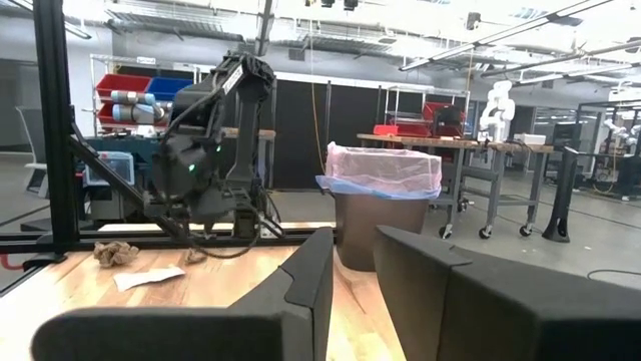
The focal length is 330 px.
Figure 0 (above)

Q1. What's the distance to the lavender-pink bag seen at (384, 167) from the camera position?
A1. 0.60 m.

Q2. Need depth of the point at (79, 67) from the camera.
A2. 4.82 m.

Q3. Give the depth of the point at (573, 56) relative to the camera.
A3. 5.44 m.

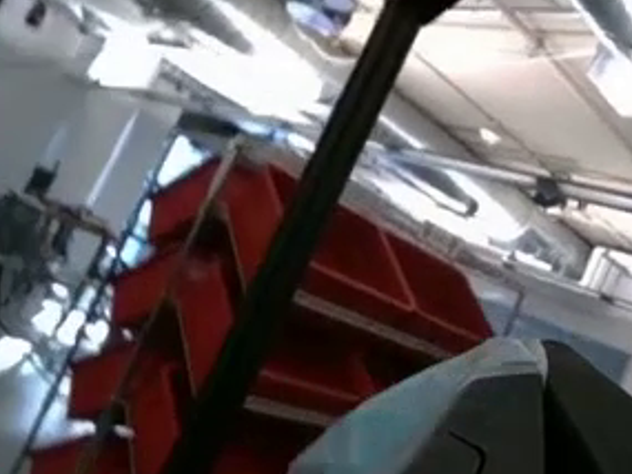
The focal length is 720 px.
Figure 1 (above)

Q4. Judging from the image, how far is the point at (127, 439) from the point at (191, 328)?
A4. 0.38 m.

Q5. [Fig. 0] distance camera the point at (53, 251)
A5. 0.66 m.

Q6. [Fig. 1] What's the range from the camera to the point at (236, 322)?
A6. 0.71 m.

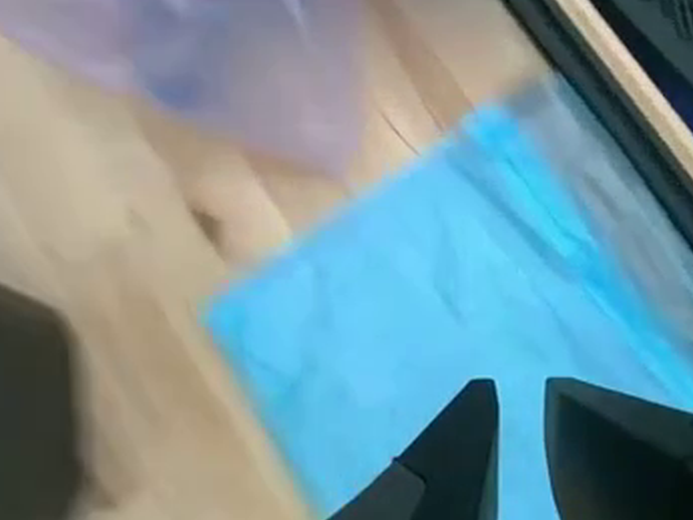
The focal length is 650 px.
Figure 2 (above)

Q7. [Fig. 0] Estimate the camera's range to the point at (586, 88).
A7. 5.72 m.

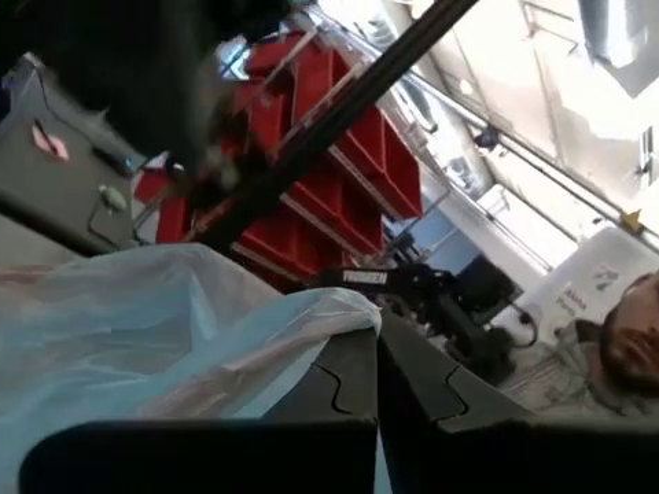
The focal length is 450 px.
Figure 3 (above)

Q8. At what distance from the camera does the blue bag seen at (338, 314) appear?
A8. 0.10 m.

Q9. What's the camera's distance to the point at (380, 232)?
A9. 2.83 m.

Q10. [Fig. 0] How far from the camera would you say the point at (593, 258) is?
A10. 2.98 m.

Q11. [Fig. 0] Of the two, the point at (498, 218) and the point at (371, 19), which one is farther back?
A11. The point at (371, 19).

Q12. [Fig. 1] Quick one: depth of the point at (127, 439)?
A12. 2.27 m.

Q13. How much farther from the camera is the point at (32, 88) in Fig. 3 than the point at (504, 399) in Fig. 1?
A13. 1.10 m.

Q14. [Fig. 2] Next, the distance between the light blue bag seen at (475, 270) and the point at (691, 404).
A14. 0.14 m.

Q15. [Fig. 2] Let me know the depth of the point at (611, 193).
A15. 0.35 m.

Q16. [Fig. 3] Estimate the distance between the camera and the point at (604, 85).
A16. 2.35 m.

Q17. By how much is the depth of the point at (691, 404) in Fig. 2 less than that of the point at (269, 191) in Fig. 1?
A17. 1.91 m.

